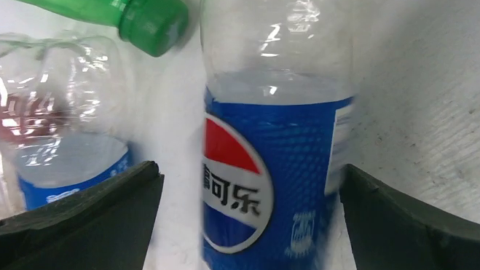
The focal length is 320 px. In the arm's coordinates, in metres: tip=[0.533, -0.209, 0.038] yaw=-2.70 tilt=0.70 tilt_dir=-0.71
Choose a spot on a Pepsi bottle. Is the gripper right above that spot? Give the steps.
Pepsi bottle: at (277, 20)
Going straight down, the gripper lands at: (248, 169)
Gap right in the image ≈ 0.008 m
Gap up in the image ≈ 0.068 m
Image right, in the arm's axes = (cos(yaw), sin(yaw)) = (cos(-2.70), sin(-2.70)) = (-0.904, -0.427)
Image up, in the arm's axes = (-sin(yaw), cos(yaw)) = (0.427, -0.904)
Move = gap right × image right + gap up × image up = 0.008 × (-0.904, -0.427) + 0.068 × (0.427, -0.904) = (0.022, -0.065) m
New position = tip + move = (0.533, -0.209) + (0.022, -0.065) = (0.555, -0.274) m
Distance to move = √(0.022² + (-0.065)²) = 0.069 m
Lined up (within 0.02 m)? 0.069 ≥ 0.02, so no
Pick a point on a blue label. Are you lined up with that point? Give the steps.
Blue label: at (274, 144)
Going straight down, the gripper lands at: (248, 169)
Gap right in the image ≈ 0.022 m
Gap up in the image ≈ 0.024 m
Image right, in the arm's axes = (cos(yaw), sin(yaw)) = (cos(-2.70), sin(-2.70)) = (-0.904, -0.427)
Image up, in the arm's axes = (-sin(yaw), cos(yaw)) = (0.427, -0.904)
Move = gap right × image right + gap up × image up = 0.022 × (-0.904, -0.427) + 0.024 × (0.427, -0.904) = (-0.010, -0.031) m
New position = tip + move = (0.533, -0.209) + (-0.010, -0.031) = (0.523, -0.240) m
Distance to move = √((-0.010)² + (-0.031)²) = 0.033 m
Lined up (within 0.02 m)? 0.033 ≥ 0.02, so no
